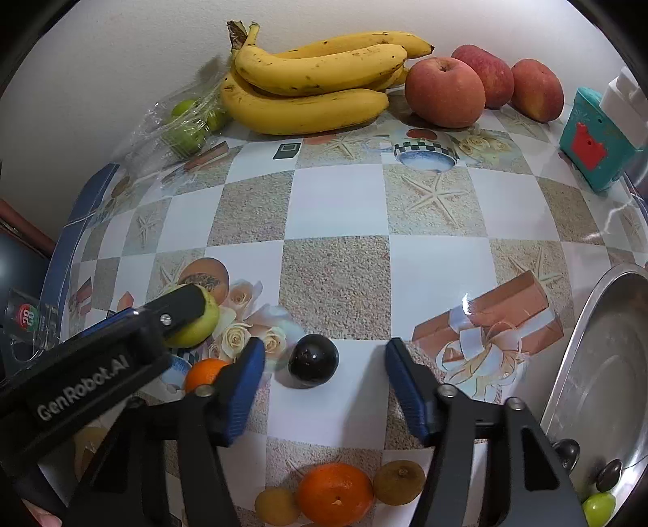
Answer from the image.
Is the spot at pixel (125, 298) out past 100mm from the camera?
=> yes
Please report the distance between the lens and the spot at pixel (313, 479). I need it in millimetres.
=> 89mm
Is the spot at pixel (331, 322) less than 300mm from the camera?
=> yes
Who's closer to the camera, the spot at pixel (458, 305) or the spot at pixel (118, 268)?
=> the spot at pixel (458, 305)
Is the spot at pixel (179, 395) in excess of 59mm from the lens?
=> yes
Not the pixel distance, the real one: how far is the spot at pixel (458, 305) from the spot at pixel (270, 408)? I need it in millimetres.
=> 123mm
